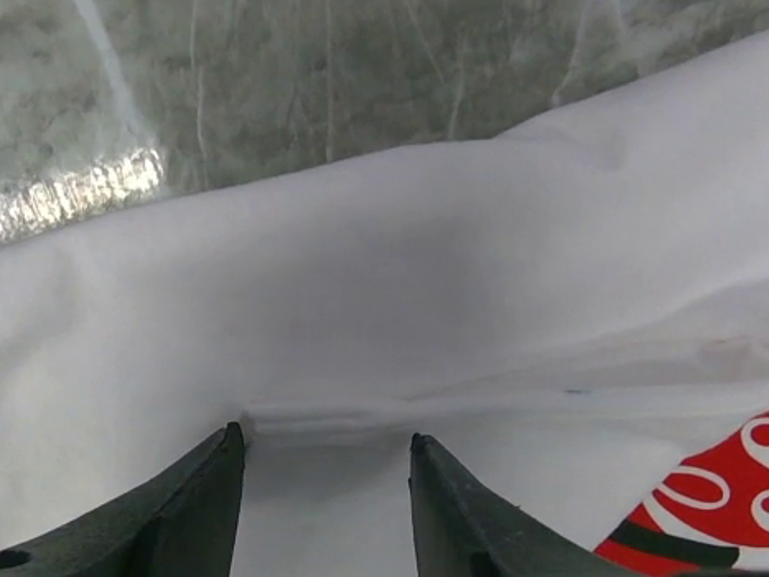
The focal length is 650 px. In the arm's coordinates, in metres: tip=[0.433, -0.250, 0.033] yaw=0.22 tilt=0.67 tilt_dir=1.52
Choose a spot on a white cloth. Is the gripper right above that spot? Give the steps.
White cloth: pixel (572, 295)
Spot straight below the gripper: (322, 439)
Offset right in the picture ~ 0.062 m
Offset up in the picture ~ 0.033 m
Picture right, in the arm's axes = (cos(yaw), sin(yaw)) = (cos(0.22), sin(0.22)) = (0.976, 0.218)
Picture up, in the arm's axes = (-sin(yaw), cos(yaw)) = (-0.218, 0.976)
Move = offset right * picture right + offset up * picture up = 0.062 * (0.976, 0.218) + 0.033 * (-0.218, 0.976) = (0.053, 0.046) m
Goal = tip + move = (0.433, -0.250) + (0.053, 0.046) = (0.486, -0.204) m
Length of the move = sqrt(0.053**2 + 0.046**2) = 0.070 m
Lined up (within 0.02 m)? 0.070 >= 0.02, so no
